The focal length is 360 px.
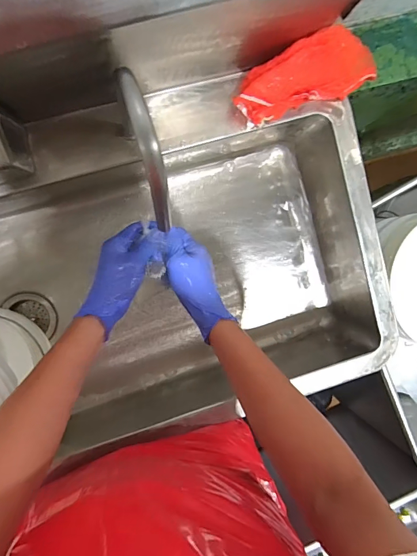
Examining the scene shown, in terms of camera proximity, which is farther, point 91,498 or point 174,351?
point 174,351

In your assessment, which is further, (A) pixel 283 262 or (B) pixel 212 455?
(A) pixel 283 262

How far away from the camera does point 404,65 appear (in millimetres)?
805

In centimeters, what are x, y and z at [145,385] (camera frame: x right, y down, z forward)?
(-13.7, 23.5, 79.2)

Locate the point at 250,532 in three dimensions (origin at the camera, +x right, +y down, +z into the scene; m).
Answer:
(0.037, 0.225, 0.321)

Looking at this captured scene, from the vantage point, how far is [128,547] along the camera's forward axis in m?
0.28

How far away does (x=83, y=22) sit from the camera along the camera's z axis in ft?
1.11

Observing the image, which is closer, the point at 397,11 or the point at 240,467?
the point at 240,467

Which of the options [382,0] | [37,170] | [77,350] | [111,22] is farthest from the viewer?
[382,0]

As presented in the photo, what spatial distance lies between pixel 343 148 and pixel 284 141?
0.19m

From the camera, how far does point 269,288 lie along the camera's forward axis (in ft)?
2.69

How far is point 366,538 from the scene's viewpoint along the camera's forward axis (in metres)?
0.34

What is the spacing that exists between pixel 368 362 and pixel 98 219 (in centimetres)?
59.6

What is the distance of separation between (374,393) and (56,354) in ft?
3.66

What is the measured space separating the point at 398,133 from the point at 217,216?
119.1 centimetres

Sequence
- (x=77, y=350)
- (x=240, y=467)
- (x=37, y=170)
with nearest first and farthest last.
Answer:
(x=77, y=350) → (x=240, y=467) → (x=37, y=170)

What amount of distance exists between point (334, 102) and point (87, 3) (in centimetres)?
41.4

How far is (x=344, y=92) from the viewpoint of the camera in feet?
1.89

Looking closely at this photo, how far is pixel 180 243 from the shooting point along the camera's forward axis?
1.722 ft

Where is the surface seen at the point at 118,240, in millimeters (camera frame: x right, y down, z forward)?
(-125, -53, 509)

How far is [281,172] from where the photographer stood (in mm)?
804

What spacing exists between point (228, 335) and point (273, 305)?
1.248 feet

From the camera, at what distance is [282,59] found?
0.52 metres
